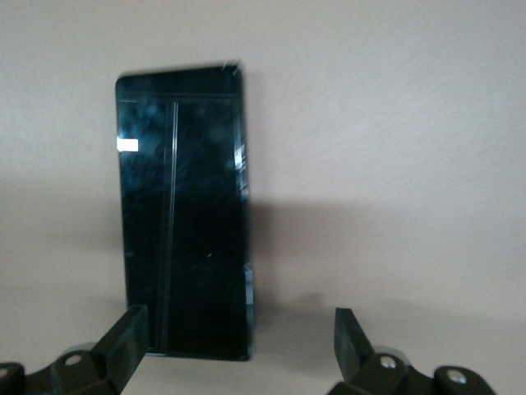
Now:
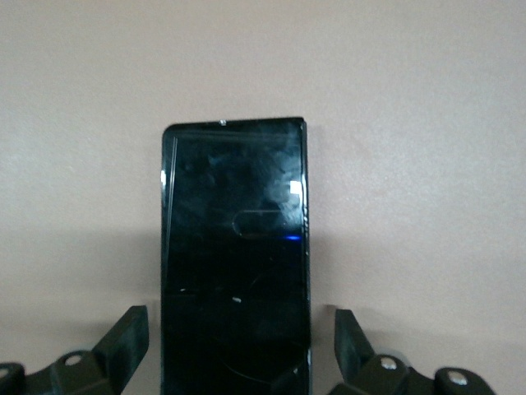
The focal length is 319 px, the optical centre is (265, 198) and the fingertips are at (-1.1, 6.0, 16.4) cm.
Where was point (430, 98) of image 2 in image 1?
[363, 37]
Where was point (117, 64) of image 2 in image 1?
[73, 14]
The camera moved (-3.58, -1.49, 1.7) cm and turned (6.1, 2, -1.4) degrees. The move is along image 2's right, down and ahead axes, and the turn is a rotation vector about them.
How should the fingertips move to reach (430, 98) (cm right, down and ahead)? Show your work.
In image 1: (363, 37)
Lens distortion: small
With the camera's turn undone = (363, 37) rotated by (-6.1, -2, 1.4) degrees = (350, 81)
Shift in x = 350 - 430 = -80 px
Pixels from centre = 350 - 265 = 85 px
Depth = (focal length * move right - pixels from centre * move ahead) / shift = (319 * (-3.58) - 85 * 1.7) / (-80) = (-1142.02 - 144.5) / (-80) = -1286.52 / (-80) = 16.1 cm
Right of the camera ~ 8.5 cm
Down from the camera ~ -5.1 cm
Offset = (right, down, depth) - fingertips = (8.5, -5.1, 16.1) - (-1.1, 6.0, 16.4) = (9.6, -11.1, -0.3) cm
Between the fingers? no
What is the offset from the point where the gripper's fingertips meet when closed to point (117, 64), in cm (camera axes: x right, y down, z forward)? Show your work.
In image 1: (73, 14)
Lens distortion: small
With the camera's turn undone = (73, 14) rotated by (-6.1, -2, 1.4) degrees = (73, 49)
Shift in x = 73 - 117 = -44 px
Pixels from centre = 73 - 265 = -192 px
Depth = (focal length * move right - pixels from centre * move ahead) / shift = (319 * (-3.58) - (-192) * 1.7) / (-44) = (-1142.02 - (-326.4)) / (-44) = -815.62 / (-44) = 18.5 cm
Right of the camera = (x - centre x) * depth / focal length = (117 - 265) * 18.5 / 319 = -8.6 cm
Down from the camera = (y - centre y) * depth / focal length = (64 - 198) * 18.5 / 319 = -7.8 cm
Offset = (right, down, depth) - fingertips = (-8.6, -7.8, 18.5) - (-1.1, 6.0, 16.4) = (-7.5, -13.8, 2.1) cm
Between the fingers? no
